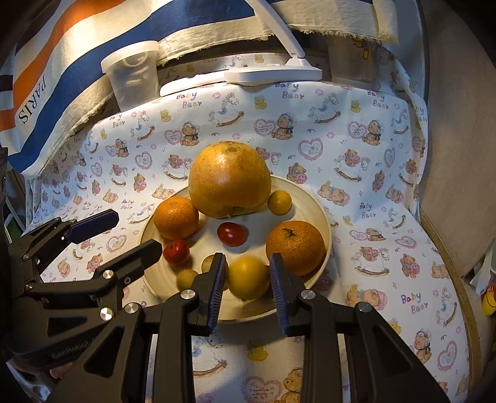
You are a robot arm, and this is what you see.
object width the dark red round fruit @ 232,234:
30 millimetres.
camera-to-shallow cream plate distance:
182 millimetres.
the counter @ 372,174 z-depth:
224 millimetres.
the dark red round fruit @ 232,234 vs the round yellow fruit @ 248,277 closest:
The round yellow fruit.
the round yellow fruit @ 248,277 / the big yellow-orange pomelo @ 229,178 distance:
86 millimetres.
